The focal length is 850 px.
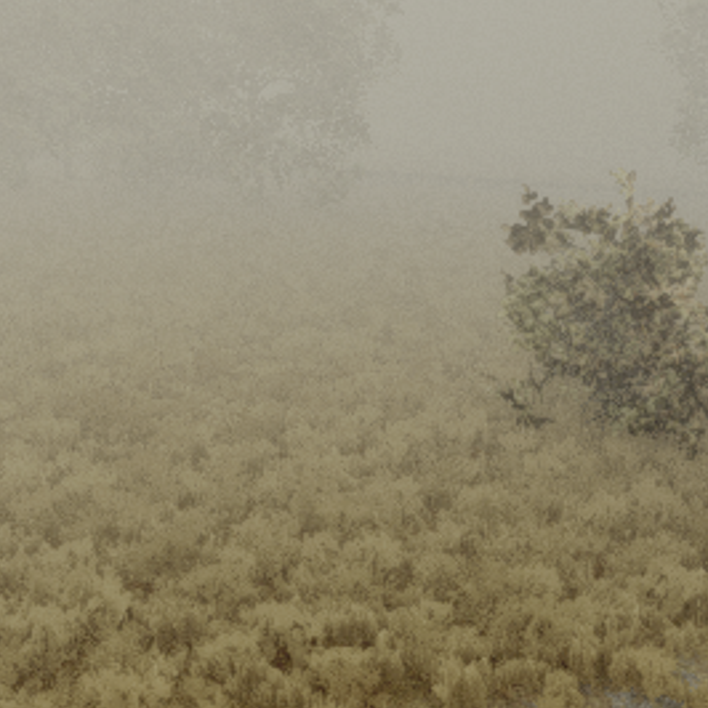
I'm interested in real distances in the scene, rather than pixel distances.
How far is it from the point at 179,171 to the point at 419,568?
28.7 metres

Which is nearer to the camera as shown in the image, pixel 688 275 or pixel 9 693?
pixel 9 693

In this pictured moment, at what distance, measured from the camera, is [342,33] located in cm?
2976

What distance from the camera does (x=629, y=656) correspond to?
6982 millimetres

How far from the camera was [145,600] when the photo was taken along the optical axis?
25.6 feet

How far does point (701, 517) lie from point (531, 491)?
213 centimetres

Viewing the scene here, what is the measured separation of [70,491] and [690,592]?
6958 millimetres

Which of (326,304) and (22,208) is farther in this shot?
(22,208)

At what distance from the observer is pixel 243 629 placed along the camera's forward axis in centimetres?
771

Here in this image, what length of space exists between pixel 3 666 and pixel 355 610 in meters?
2.98

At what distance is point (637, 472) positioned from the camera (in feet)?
37.2

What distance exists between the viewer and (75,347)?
14.9 metres

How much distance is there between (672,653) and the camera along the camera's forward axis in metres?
7.20

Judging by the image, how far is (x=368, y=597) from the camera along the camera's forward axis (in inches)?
332

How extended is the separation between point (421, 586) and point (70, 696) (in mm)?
3459

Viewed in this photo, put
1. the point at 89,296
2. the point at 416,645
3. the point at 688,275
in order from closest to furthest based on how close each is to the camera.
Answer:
the point at 416,645 < the point at 688,275 < the point at 89,296

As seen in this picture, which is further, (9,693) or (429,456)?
(429,456)

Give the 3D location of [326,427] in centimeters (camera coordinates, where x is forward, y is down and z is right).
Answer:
(1305, 120, -36)

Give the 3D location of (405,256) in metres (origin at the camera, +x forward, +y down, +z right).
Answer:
(25.96, -2.66, 1.69)

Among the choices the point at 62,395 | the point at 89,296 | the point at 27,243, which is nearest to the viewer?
the point at 62,395

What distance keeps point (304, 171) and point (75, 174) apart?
12715mm

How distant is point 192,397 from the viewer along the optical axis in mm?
13508

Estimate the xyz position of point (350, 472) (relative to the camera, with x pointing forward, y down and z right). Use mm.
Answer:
(11057, 1603, -8)
